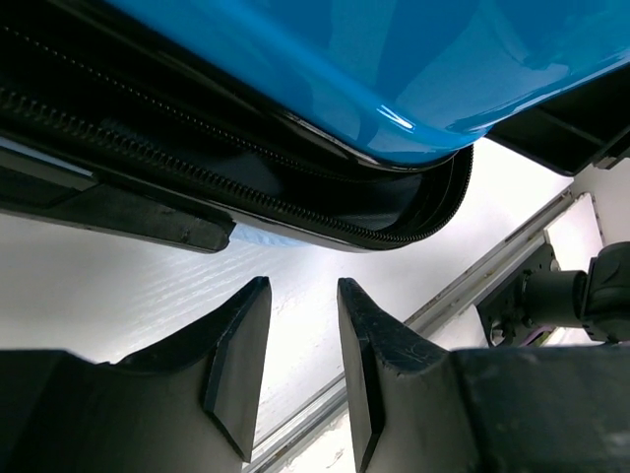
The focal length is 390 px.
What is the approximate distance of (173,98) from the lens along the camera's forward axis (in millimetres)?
92

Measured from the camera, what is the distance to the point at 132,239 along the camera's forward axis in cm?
20.1

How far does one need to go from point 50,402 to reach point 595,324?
45.2 centimetres

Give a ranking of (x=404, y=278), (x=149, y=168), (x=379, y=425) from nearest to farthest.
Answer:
1. (x=379, y=425)
2. (x=149, y=168)
3. (x=404, y=278)

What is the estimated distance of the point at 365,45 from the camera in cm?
7.7

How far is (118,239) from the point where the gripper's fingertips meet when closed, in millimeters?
109

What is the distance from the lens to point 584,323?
38.2 centimetres

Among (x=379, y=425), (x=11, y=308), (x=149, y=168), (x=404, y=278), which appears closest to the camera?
(x=379, y=425)

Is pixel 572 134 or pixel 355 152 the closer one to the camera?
pixel 355 152

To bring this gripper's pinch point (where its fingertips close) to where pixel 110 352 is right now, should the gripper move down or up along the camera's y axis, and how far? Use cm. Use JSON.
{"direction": "down", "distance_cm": 3.9}

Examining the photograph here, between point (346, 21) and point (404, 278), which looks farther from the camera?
point (404, 278)

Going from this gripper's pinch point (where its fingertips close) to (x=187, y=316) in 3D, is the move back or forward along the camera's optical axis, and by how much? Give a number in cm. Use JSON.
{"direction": "forward", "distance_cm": 6.6}

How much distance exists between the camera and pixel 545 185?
20.85 inches

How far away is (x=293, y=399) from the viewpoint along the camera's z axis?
0.25m

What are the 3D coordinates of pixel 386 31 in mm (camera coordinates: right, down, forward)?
(13, -40, 73)

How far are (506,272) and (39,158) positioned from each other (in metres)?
0.45

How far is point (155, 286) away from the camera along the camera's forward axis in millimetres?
206

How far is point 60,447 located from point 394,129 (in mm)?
90

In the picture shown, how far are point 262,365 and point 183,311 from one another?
0.10 meters

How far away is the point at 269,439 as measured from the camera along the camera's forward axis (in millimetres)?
240

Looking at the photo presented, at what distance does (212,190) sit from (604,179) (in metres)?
0.71

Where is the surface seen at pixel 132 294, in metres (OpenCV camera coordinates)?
(-0.096, 0.027, 0.199)

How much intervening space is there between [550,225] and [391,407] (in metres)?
0.56

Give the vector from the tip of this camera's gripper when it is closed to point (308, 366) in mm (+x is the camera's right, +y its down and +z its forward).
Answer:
(0, 68, 113)

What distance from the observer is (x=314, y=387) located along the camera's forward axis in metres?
0.26

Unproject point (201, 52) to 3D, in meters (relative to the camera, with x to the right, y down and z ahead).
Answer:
(-0.025, -0.040, 0.082)

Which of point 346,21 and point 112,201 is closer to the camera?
point 346,21
